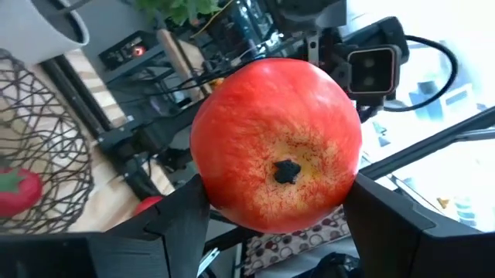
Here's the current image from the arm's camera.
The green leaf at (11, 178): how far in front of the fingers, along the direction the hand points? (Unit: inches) About 7.8 in.
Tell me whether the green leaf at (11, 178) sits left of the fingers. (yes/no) yes
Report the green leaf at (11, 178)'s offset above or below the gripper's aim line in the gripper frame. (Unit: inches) Down by 4.1 in.
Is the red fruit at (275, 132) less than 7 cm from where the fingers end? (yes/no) yes
